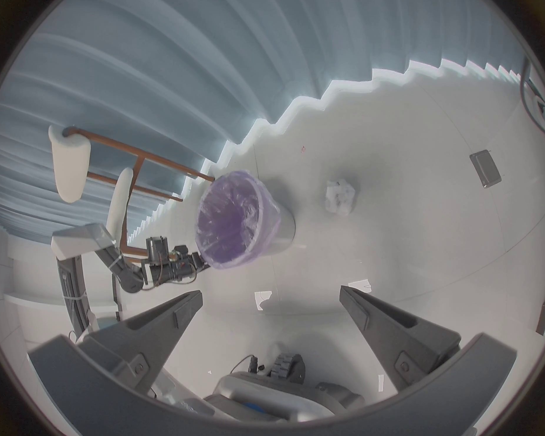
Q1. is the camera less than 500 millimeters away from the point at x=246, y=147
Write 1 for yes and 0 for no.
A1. 0

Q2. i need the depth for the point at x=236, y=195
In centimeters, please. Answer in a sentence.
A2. The estimated depth of the point at x=236, y=195 from the camera is 40.8 centimeters.

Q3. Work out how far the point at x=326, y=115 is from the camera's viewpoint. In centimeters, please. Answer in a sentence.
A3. The range from the camera to the point at x=326, y=115 is 52.3 centimeters.

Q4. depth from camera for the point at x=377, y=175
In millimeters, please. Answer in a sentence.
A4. The camera is separated from the point at x=377, y=175 by 401 millimeters.

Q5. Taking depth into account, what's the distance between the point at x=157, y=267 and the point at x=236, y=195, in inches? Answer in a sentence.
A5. Measured in 3D, the distance from the point at x=157, y=267 to the point at x=236, y=195 is 11.0 inches.

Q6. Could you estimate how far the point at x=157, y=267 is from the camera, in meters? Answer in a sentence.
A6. The point at x=157, y=267 lies at roughly 0.312 meters from the camera.

